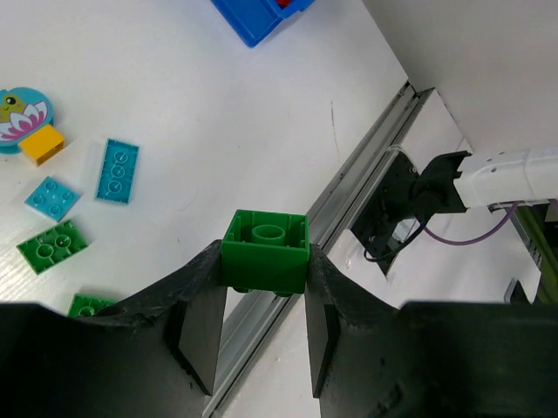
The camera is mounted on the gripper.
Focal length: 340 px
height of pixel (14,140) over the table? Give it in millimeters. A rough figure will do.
31 mm
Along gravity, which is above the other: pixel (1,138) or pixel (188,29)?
Pixel (1,138)
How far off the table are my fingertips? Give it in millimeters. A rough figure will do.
267 mm
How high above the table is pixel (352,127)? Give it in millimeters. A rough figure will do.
0 mm
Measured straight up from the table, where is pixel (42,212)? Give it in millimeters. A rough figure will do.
17 mm
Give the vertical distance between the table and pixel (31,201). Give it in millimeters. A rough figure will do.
17 mm
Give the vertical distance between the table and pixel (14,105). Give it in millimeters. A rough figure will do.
31 mm
